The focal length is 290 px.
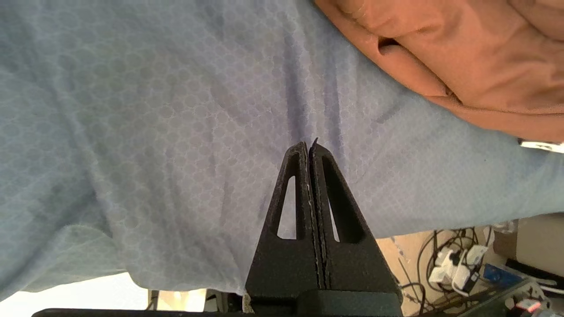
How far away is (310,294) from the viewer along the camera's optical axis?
0.208 ft

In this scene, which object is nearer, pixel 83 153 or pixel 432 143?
pixel 83 153

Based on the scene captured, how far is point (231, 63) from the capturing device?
0.616 ft

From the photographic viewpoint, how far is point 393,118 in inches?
10.51

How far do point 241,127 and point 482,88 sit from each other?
0.243 m

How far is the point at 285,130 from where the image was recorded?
21.5 centimetres

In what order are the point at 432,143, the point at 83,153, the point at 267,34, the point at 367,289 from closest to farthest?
1. the point at 367,289
2. the point at 83,153
3. the point at 267,34
4. the point at 432,143

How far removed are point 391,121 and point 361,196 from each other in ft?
0.250

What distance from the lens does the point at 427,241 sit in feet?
3.421

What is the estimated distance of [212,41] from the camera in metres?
0.180

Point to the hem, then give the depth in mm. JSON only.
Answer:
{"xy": [440, 57], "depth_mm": 236}

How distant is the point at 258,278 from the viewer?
0.072 metres

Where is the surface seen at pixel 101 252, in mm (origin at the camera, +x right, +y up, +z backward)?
(-117, -58, -185)

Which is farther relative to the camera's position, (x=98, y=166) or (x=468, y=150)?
(x=468, y=150)

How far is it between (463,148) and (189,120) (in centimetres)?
29.4

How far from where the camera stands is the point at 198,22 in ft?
0.573

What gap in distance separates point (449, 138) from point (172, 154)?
11.01 inches

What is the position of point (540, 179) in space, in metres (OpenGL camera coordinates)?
(0.351, -0.023, -0.385)
